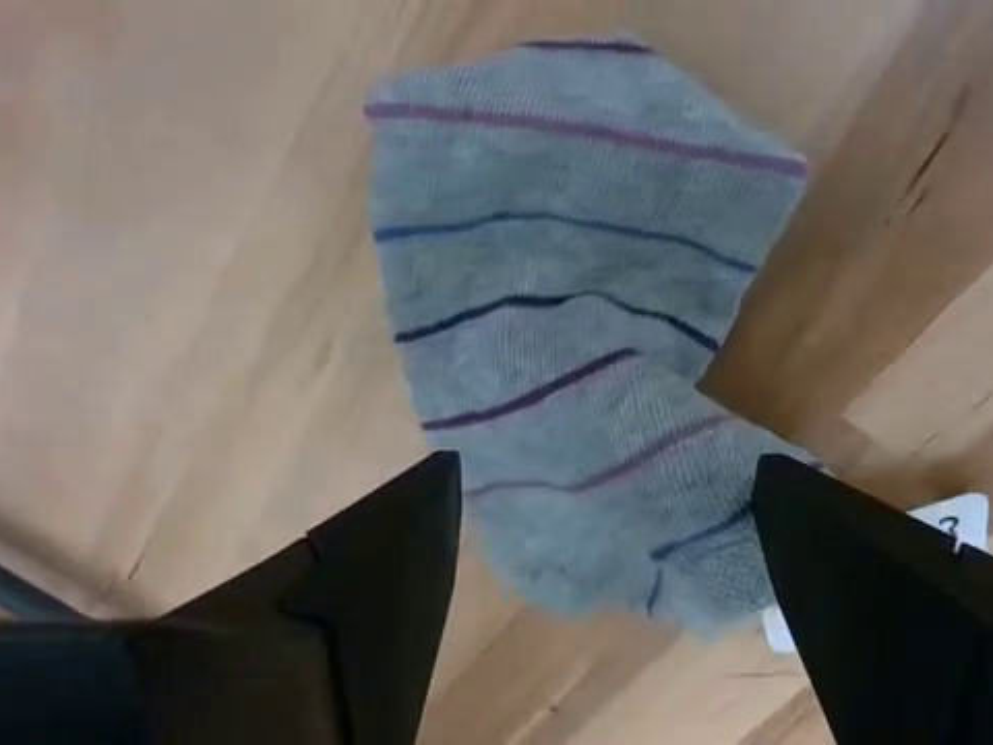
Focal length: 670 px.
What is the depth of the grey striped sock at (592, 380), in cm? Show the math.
True span ≈ 11.3 cm
Opposite edges: (583, 41), (599, 608)
Span in pixels = √((599 - 583)² + (608 - 41)²) = 567 px
Depth = focal length × true span / span in pixels = 670 × 11.3 / 567 = 13.4 cm
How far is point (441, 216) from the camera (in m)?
0.128
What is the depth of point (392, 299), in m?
0.135
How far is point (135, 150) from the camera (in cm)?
16.3
